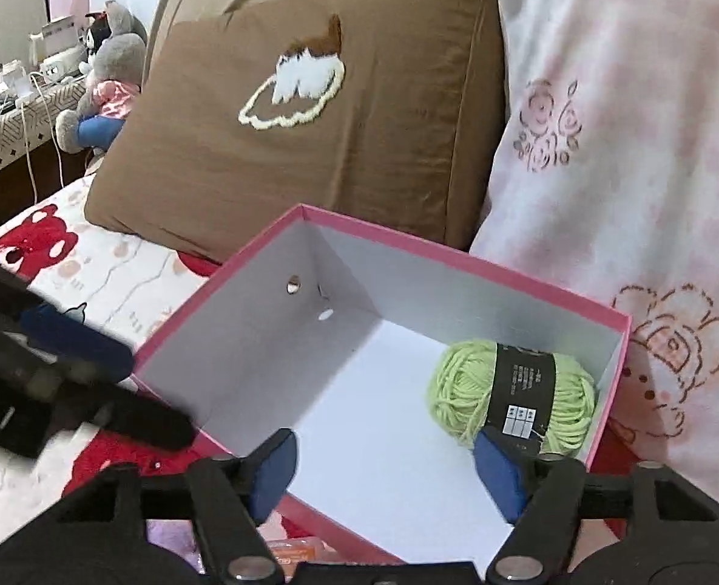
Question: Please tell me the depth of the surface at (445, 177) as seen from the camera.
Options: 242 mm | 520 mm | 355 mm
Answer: 355 mm

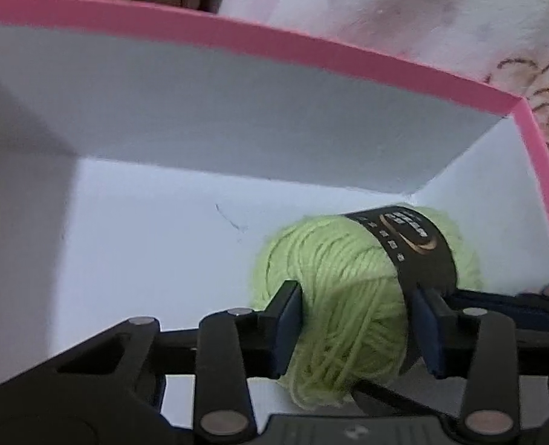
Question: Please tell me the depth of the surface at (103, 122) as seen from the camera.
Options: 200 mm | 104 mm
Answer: 200 mm

